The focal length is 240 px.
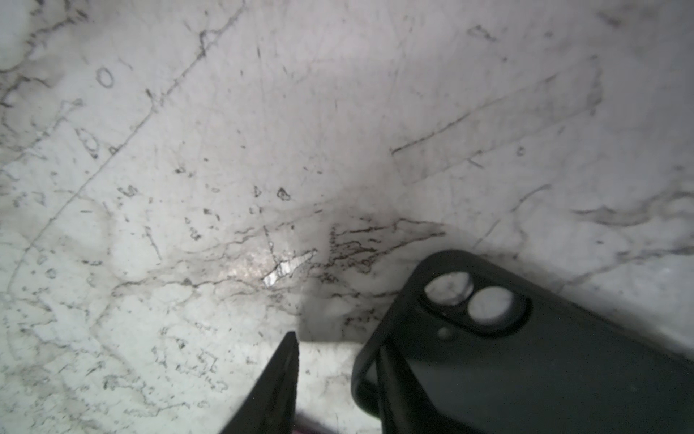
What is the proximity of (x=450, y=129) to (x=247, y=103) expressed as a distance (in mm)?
62

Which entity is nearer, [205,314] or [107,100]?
[107,100]

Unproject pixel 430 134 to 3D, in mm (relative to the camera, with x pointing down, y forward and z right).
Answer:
(-21, 73, 28)

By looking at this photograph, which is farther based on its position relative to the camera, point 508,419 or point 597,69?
point 508,419

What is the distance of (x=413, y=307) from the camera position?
0.279ft

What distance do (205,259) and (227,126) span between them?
1.90 inches

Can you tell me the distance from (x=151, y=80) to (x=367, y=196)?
7.6 centimetres

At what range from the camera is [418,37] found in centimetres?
6.6

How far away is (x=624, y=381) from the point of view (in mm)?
86

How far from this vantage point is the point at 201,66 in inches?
2.90

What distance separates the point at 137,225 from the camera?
0.092m

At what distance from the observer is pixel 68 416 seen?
13.1cm

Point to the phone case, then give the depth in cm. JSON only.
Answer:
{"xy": [526, 368], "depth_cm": 8.8}

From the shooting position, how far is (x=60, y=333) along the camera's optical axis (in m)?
0.113

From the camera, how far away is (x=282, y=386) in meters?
0.073

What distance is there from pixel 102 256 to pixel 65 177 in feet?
0.101

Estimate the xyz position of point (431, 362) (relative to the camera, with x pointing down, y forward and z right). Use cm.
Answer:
(5.4, 9.1, 3.6)
